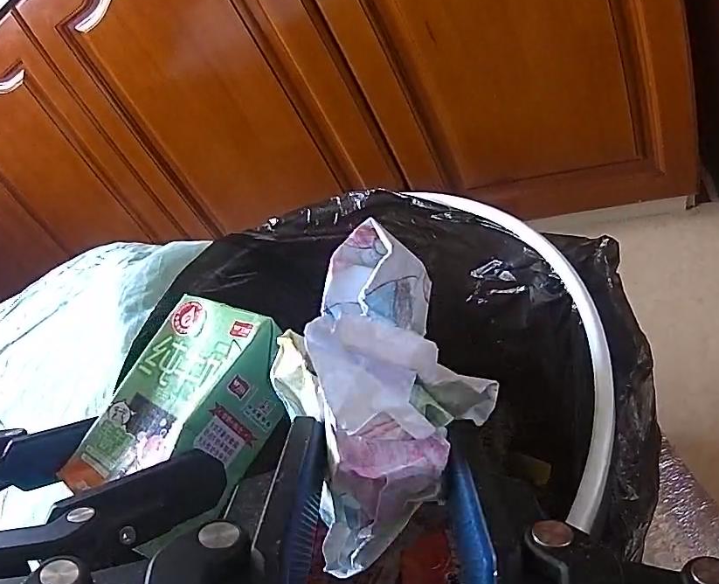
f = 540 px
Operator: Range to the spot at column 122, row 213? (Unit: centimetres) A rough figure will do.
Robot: It's 101 centimetres away.
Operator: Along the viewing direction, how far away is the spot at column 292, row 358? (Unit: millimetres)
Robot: Roughly 139 millimetres from the viewpoint.
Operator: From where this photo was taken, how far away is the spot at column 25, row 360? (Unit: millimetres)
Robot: Roughly 366 millimetres from the viewpoint.
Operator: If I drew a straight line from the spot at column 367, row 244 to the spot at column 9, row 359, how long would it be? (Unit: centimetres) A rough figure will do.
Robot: Best guess: 38 centimetres.
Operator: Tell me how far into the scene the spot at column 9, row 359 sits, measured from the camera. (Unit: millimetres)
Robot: 385 millimetres.
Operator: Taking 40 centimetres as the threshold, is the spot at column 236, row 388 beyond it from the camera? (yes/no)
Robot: no
